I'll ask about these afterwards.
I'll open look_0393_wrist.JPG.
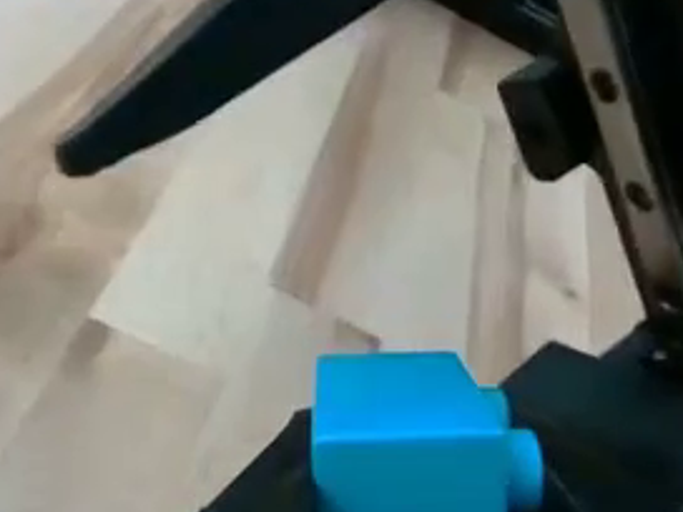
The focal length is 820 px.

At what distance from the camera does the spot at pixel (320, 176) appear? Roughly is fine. 32 centimetres
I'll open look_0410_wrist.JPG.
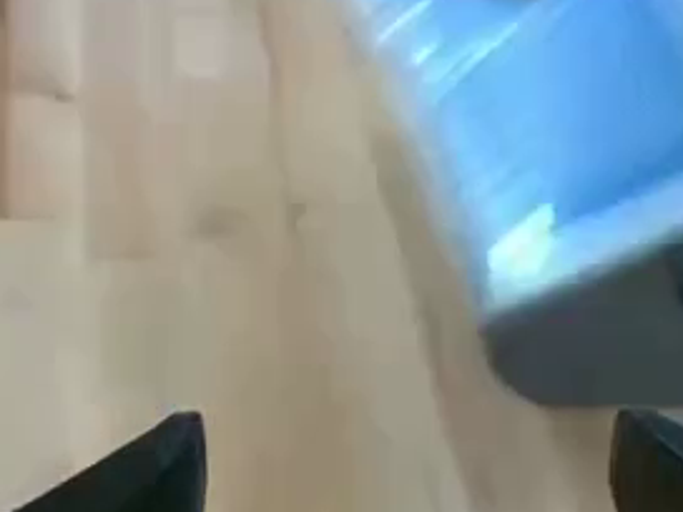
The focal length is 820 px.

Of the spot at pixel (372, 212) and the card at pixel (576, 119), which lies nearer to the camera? the card at pixel (576, 119)
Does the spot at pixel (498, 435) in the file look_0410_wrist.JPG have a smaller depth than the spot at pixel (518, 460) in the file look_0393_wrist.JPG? no
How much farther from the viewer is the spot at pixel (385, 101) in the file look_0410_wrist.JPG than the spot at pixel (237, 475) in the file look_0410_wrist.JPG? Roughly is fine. 15 centimetres
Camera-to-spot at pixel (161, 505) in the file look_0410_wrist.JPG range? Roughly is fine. 8 centimetres
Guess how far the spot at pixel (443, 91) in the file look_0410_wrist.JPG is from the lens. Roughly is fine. 17 centimetres
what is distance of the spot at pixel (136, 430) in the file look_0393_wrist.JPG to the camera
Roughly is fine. 21 centimetres
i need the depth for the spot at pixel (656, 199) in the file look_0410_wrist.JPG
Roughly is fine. 16 centimetres
